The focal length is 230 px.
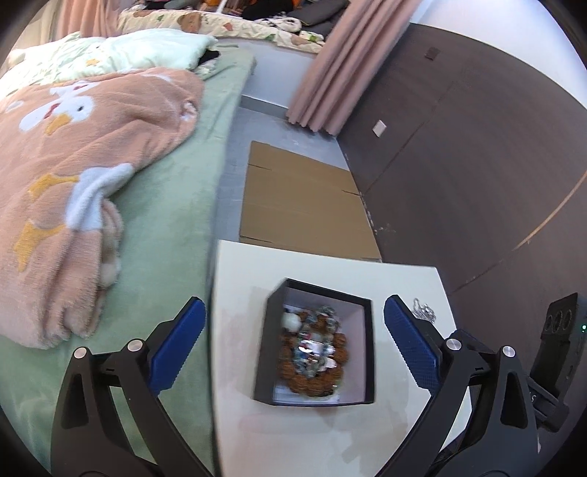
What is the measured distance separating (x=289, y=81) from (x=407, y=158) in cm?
99.3

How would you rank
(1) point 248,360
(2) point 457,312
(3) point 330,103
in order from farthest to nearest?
1. (3) point 330,103
2. (2) point 457,312
3. (1) point 248,360

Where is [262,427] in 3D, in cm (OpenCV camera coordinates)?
(-3.1, 18.8, 16.0)

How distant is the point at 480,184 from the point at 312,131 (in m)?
1.32

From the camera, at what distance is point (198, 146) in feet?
1.20

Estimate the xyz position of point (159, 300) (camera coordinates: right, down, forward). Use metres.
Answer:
(-0.140, 0.067, 0.199)

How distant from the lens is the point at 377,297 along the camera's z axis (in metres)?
0.32

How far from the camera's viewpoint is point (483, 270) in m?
0.57

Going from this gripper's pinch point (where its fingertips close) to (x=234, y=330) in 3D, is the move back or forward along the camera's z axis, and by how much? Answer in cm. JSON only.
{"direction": "forward", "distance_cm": 8.3}

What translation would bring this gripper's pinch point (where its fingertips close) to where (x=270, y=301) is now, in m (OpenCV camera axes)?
(-0.024, 0.034, 0.100)

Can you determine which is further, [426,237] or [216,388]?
[426,237]

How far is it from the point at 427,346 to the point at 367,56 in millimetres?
1669

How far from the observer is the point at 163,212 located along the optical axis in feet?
0.85

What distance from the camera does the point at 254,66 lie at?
1051 mm

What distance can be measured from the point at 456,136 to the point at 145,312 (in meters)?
1.12

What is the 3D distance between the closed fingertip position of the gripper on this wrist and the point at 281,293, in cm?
7.3

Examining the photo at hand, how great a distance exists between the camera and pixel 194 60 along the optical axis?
0.46 meters

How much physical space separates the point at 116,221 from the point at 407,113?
1333 mm

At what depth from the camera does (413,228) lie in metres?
0.92

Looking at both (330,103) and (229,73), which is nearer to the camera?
(229,73)

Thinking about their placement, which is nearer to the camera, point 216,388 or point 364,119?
point 216,388

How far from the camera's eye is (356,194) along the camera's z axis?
1331 millimetres

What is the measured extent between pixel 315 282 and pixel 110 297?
25.2 cm

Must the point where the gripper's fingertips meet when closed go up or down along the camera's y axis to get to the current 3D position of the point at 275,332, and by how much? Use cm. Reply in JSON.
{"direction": "down", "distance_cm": 4.9}

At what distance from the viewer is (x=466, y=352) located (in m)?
0.06

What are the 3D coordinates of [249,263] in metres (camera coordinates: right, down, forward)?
(-0.053, 0.033, 0.268)

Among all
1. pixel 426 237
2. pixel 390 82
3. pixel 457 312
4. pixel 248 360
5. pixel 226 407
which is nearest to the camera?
pixel 226 407
